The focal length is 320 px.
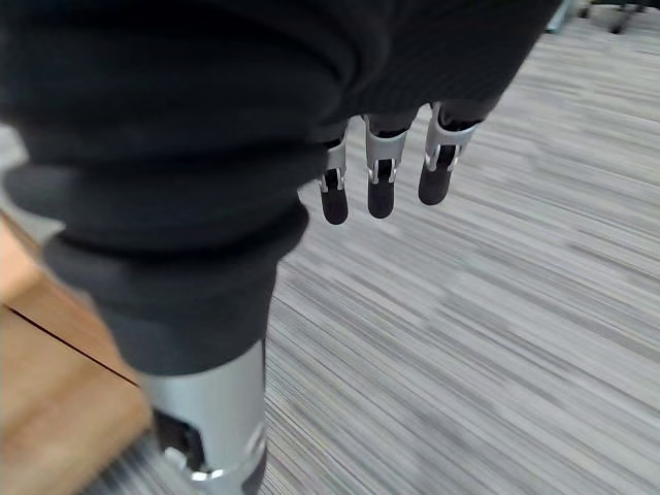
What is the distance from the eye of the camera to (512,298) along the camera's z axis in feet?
2.25

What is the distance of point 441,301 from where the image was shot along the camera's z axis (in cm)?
70.3

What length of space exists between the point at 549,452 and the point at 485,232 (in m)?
0.49

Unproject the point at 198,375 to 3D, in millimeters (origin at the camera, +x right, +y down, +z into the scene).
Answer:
(-22, 21, 61)

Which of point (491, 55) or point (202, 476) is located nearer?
point (491, 55)

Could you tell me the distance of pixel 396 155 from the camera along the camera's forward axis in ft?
0.52

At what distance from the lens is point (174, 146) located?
4.7cm

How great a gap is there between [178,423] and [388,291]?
0.70 m

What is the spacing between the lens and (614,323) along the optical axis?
62.2cm

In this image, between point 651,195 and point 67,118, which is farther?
point 651,195

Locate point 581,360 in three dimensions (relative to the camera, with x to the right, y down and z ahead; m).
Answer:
(0.475, 0.173, 0.580)

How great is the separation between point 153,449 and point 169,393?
586mm

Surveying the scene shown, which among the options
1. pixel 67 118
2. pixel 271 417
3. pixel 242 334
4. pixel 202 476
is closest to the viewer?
pixel 67 118

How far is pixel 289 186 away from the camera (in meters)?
0.06

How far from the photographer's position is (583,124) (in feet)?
3.58

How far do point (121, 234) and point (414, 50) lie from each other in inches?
2.36

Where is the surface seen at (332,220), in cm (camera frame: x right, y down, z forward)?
(1.1, -2.5, 18.9)

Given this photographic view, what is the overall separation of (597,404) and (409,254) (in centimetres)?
43.4

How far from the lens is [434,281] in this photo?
74.0 centimetres

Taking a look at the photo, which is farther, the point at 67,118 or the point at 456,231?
the point at 456,231

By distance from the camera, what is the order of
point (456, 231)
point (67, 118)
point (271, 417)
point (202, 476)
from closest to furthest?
point (67, 118) < point (202, 476) < point (271, 417) < point (456, 231)

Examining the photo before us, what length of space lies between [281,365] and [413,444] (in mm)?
269

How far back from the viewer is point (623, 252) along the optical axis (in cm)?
73.7
